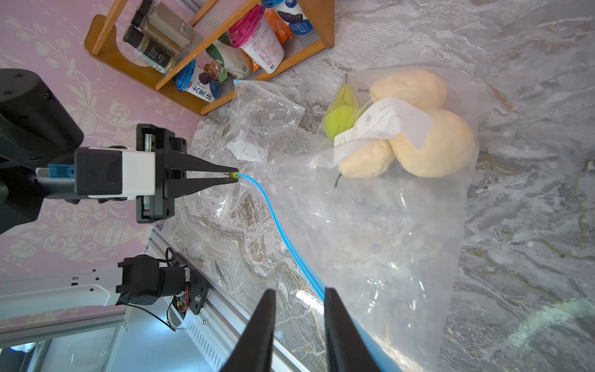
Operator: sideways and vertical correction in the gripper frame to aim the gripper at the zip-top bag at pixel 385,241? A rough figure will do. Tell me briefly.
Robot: Go 12 centimetres right and 11 centimetres down.
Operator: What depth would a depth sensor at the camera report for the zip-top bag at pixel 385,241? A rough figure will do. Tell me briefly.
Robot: It's 29 centimetres away.
